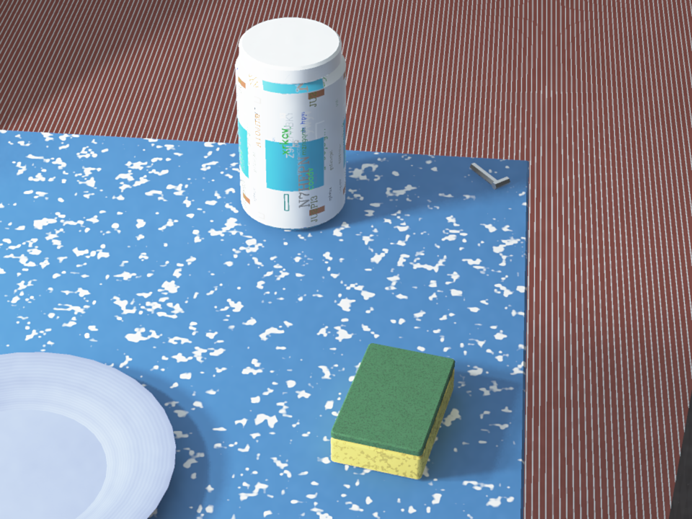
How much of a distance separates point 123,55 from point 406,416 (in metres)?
2.16

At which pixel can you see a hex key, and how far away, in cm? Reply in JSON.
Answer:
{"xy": [489, 177], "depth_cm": 135.2}

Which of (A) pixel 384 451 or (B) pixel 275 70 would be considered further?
(B) pixel 275 70

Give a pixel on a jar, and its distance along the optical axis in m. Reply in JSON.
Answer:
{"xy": [291, 122], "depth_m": 1.234}

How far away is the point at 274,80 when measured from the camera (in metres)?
1.22

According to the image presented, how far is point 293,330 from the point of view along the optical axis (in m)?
1.21

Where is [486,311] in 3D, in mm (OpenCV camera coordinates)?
(105, 38, 1224)

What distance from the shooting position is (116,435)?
1.11 meters

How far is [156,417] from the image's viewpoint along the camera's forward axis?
3.638 ft

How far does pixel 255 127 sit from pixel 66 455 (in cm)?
30.0

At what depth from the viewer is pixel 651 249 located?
8.741ft

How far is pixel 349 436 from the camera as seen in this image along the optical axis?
1.08 meters

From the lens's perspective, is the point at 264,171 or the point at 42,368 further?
the point at 264,171

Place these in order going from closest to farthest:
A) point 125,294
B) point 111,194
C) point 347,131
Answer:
point 125,294, point 111,194, point 347,131

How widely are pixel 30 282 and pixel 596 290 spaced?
147.3cm

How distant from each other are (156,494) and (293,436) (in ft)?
0.37

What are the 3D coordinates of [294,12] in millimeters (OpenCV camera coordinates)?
(-103, -492, 3275)

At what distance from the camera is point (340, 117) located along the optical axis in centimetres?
126.0

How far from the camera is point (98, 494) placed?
3.504 ft
